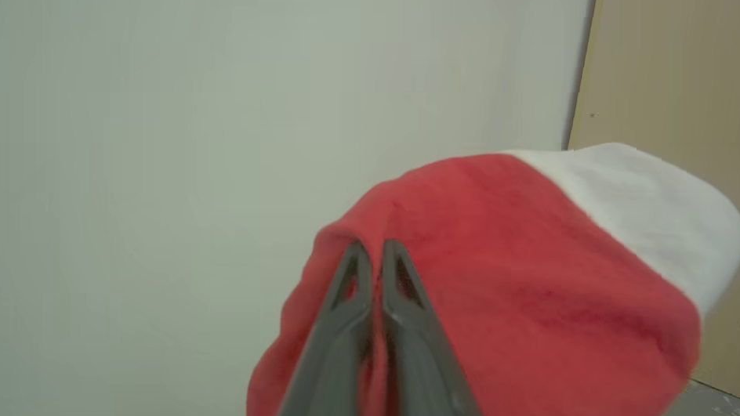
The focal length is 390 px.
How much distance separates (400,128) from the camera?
2.136 ft

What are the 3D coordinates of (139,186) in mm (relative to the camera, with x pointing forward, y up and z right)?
(383, 23, -238)

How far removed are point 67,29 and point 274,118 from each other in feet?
0.728

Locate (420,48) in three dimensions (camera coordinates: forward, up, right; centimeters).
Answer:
(63.7, 26.5, 8.4)

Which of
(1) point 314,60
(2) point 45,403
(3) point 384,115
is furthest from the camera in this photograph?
(3) point 384,115

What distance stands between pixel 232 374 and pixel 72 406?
18.6cm

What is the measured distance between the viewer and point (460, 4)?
0.680 meters

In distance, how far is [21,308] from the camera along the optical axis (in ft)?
1.081

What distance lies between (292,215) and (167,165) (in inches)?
7.00

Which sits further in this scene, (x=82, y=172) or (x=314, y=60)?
(x=314, y=60)

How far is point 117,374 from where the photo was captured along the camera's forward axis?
1.322ft

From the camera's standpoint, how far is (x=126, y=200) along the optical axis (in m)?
0.377

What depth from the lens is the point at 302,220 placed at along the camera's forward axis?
0.543 meters

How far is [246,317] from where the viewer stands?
50.9 cm

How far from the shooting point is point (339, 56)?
0.528 metres

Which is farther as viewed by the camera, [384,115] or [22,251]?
[384,115]

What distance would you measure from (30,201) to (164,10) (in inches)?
8.59
